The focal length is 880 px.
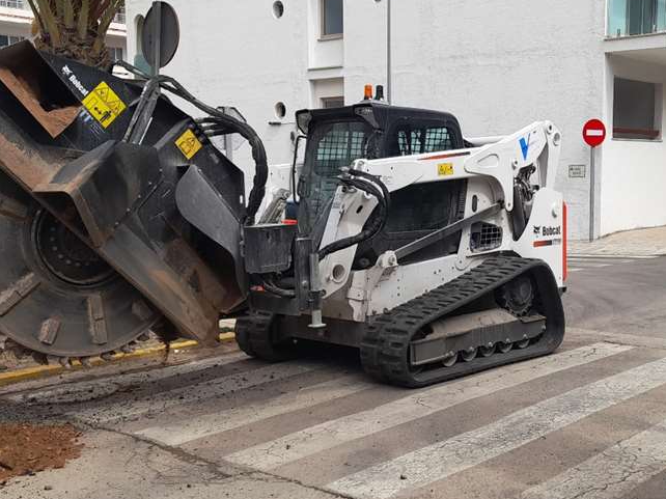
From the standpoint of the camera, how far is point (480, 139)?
29.8 ft

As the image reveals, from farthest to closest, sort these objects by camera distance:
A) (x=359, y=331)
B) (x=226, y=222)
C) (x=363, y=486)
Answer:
(x=359, y=331)
(x=226, y=222)
(x=363, y=486)

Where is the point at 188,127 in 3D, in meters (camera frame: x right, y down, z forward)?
(-0.96, -0.82, 6.03)

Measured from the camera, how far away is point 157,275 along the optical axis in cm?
583

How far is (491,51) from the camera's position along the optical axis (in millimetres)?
22763

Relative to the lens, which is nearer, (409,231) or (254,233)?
(254,233)

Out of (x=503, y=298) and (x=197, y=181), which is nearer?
(x=197, y=181)

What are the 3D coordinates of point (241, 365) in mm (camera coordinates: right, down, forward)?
(-846, 1088, 8339)

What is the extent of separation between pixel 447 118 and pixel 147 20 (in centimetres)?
325

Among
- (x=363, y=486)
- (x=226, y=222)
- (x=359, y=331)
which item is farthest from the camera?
(x=359, y=331)

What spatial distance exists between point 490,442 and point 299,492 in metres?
1.48

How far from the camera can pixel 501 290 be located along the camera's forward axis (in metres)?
8.43

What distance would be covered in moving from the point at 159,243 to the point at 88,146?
0.74m

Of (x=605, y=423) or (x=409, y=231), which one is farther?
(x=409, y=231)

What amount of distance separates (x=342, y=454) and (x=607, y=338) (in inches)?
184

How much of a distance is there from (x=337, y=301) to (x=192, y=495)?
276 cm

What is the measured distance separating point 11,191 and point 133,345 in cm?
145

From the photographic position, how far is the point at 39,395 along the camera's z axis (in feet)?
24.4

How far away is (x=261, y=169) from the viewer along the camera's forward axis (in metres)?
6.36

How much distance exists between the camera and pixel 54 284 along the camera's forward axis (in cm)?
570

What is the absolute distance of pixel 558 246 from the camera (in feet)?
30.4

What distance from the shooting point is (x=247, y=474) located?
5377 millimetres

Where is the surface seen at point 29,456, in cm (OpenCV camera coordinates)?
(-188, 130, 570)
